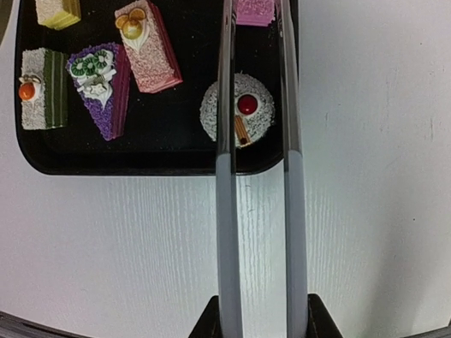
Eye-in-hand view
(1) If the round white cake seen at (248,108) should be pushed toward the purple wedge seen at (98,87), do the fingers go on its left or right side in the camera image?
Solution: Right.
(2) Turn the photo upside down with a half-turn. Is the purple wedge seen at (98,87) then to the left or right of the round white cake seen at (248,108)?
Solution: Right.
